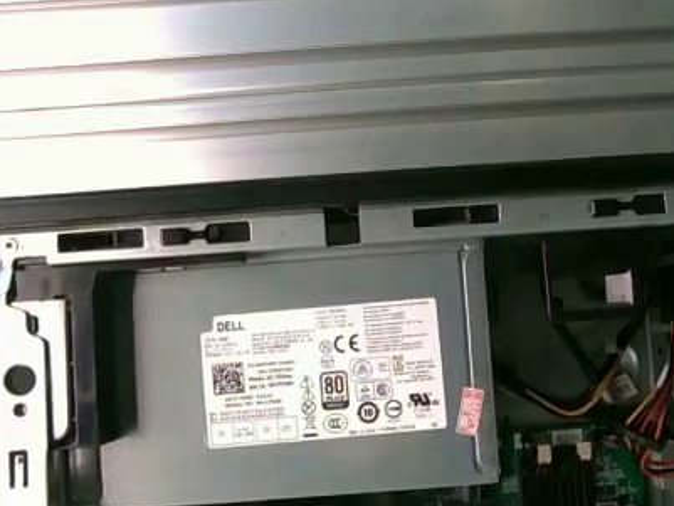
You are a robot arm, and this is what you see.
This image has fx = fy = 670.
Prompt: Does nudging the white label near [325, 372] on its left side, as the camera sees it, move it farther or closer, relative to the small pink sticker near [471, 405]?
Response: Closer

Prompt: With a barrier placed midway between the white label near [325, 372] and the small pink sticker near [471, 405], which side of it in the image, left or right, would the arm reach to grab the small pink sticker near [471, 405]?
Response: Right

